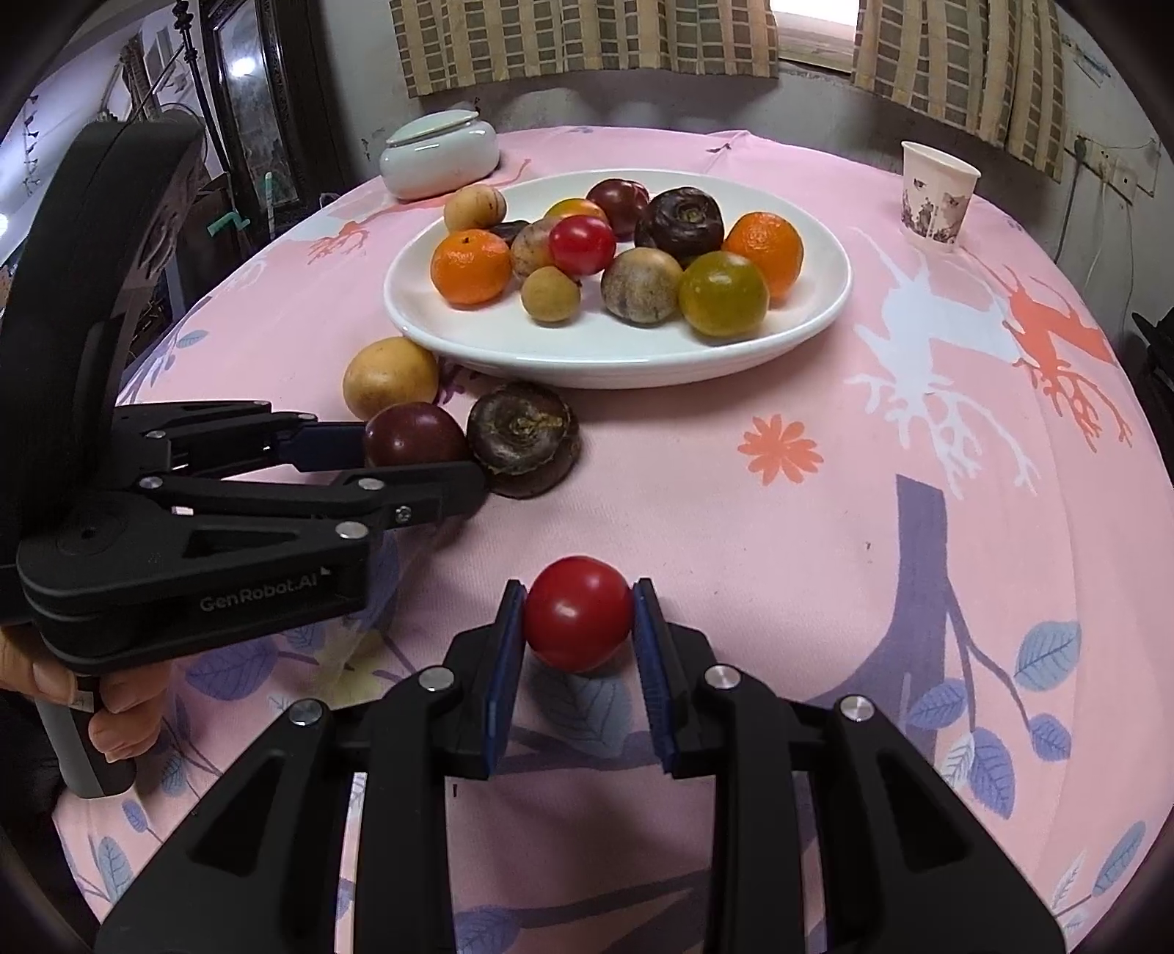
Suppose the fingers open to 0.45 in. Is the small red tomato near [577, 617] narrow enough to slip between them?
No
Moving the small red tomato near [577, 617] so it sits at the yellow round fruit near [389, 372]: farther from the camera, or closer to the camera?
farther
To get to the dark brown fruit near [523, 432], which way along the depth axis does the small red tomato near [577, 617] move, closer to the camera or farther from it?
farther
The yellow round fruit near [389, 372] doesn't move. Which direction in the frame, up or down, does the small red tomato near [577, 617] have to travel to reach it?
up
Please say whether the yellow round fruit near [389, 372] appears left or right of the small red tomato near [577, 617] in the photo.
left
